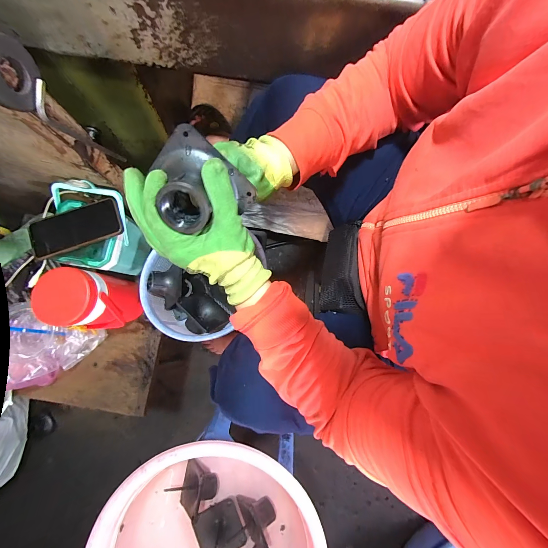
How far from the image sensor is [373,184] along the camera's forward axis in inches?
15.84

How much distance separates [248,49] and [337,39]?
0.453 feet

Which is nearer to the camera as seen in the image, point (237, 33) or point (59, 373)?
point (237, 33)

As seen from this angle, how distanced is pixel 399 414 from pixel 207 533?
23.50 inches

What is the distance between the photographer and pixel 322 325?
0.31 meters

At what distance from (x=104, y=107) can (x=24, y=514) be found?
1588 mm

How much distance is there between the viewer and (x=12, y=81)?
29.4 centimetres

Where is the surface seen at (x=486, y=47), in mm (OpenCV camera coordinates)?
(154, -164, 184)

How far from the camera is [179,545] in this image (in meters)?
0.53

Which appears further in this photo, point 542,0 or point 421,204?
point 421,204

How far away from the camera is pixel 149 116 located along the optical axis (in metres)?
0.59

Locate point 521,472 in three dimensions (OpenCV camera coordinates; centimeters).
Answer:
(10.9, 8.7, 11.2)

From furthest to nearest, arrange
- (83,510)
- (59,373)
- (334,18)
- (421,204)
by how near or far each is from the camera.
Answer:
(83,510)
(59,373)
(334,18)
(421,204)

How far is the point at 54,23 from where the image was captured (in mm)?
409

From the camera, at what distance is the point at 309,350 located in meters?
0.27

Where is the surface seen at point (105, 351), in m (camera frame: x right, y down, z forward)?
(-0.413, 0.190, 0.622)

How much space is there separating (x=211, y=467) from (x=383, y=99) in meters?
0.75

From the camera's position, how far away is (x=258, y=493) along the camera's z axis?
1.837 feet

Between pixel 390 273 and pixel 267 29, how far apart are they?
40.1cm

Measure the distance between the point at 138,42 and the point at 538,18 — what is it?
1.717 ft

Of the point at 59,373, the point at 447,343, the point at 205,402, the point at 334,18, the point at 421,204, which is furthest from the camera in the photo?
the point at 205,402

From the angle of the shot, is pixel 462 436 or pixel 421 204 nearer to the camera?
pixel 462 436

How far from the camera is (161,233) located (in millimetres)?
230
